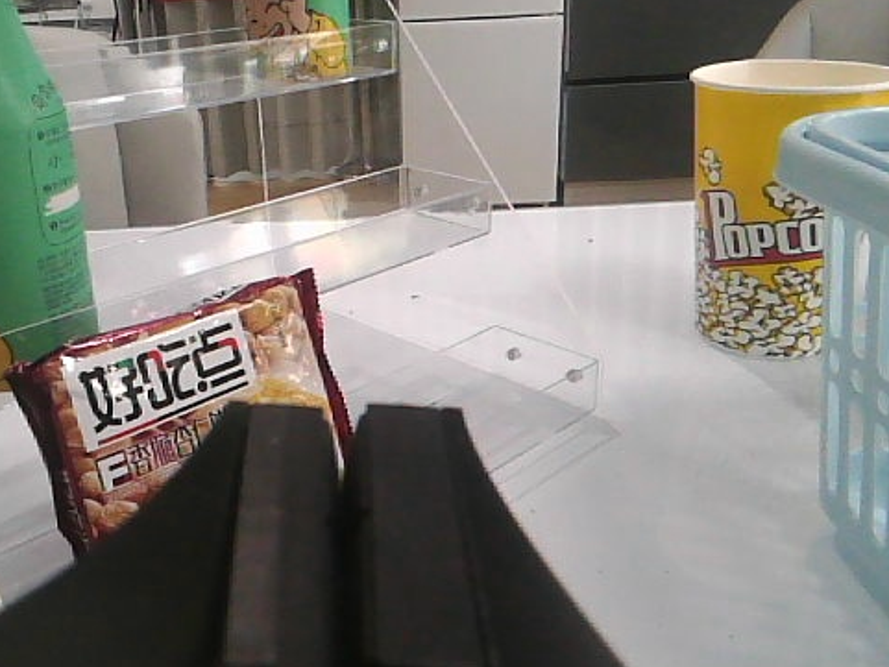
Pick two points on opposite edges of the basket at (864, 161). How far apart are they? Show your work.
Physical span: about 19.9 cm
Opposite edges: (856, 109), (856, 571)
Span in pixels = 571 - 109 = 462 px
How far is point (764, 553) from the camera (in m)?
0.412
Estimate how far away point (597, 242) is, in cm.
82.2
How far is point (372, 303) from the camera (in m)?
0.719
